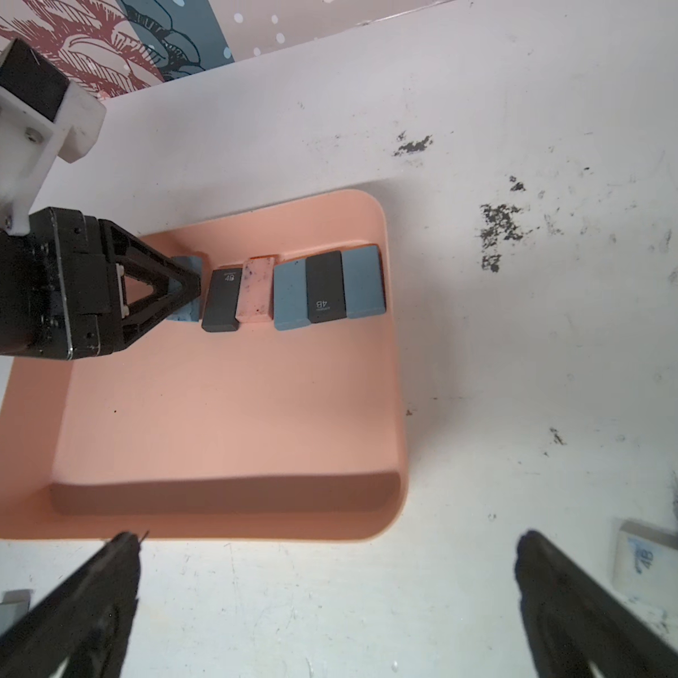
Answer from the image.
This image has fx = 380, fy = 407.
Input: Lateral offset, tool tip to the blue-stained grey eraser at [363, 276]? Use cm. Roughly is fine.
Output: right: 2
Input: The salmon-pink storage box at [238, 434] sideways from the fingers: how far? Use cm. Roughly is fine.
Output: left: 6
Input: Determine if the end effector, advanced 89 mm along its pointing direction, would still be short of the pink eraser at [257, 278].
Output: Yes.
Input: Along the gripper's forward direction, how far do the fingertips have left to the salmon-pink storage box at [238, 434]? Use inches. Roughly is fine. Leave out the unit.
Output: 5
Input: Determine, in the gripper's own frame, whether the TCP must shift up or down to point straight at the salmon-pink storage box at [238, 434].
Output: down
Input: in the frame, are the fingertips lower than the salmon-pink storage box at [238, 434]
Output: Yes.
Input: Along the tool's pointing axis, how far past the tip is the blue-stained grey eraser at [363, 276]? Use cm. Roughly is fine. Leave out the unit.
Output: 18
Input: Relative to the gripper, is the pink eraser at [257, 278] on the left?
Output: Yes.
